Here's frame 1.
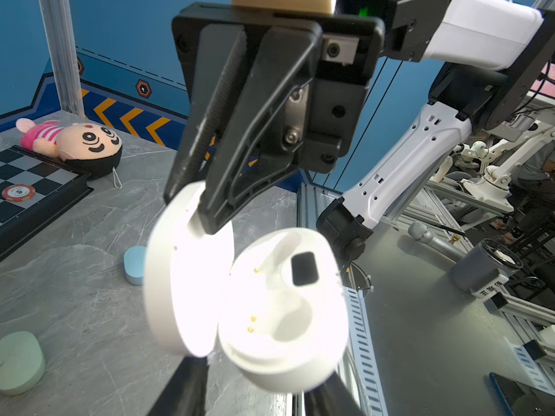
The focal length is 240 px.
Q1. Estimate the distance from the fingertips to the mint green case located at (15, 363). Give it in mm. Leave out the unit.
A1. 314

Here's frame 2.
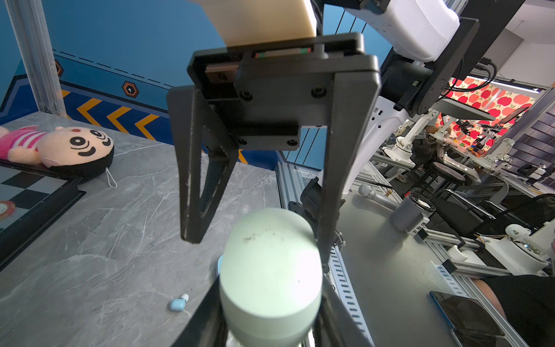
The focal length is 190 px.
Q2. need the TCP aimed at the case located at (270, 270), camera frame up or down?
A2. up

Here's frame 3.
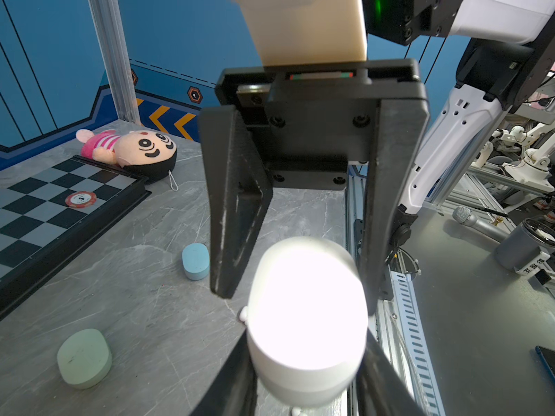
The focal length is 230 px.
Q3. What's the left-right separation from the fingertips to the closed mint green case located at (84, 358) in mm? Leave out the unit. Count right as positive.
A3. -247

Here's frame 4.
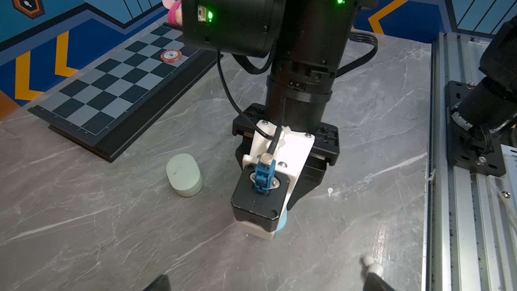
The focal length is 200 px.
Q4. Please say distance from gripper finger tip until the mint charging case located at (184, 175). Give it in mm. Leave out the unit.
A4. 210

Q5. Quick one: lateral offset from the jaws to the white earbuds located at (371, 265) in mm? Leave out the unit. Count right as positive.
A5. 118

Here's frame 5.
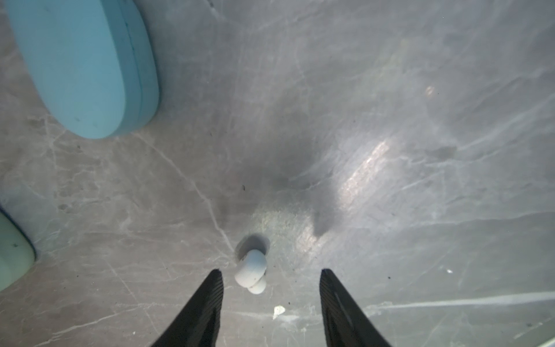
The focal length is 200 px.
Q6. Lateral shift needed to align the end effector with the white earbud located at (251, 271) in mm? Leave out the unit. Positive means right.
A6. -10

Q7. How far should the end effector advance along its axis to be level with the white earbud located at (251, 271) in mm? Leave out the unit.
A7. 11

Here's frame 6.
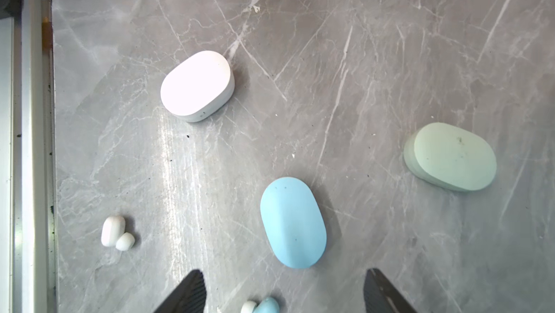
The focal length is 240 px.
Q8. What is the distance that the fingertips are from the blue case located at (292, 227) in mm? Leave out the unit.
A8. 72

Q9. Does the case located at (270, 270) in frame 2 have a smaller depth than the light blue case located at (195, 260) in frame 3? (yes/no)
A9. Yes

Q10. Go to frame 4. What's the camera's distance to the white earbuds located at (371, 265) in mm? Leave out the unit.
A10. 223

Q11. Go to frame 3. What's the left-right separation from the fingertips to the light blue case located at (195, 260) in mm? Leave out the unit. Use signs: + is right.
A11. -178

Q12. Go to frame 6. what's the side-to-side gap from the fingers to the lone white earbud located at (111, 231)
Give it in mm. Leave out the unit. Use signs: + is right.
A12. -127

